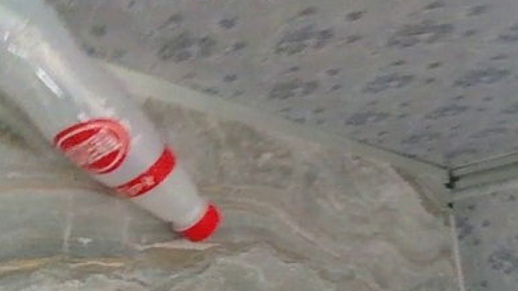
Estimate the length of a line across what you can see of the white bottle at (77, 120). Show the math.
Real size ≈ 4.9 cm
Edge pixels: (55, 143), (117, 81)
Size in the image = √((117 - 55)² + (143 - 81)²) = 88 px
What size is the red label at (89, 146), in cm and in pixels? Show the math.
Real size ≈ 3.9 cm
Edge pixels: (57, 146), (129, 146)
Size in the image = 129 - 57 = 72 px
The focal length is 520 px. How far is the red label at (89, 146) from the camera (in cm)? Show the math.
Distance = focal length × real size / size in the image = 520 × 3.9 / 72 = 28.2 cm
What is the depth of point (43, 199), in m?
0.31
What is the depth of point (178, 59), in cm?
39.7
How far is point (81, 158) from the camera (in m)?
0.30
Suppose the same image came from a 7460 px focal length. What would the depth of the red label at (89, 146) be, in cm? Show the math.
Distance = focal length × real size / size in the image = 7460 × 3.9 / 72 = 404.1 cm
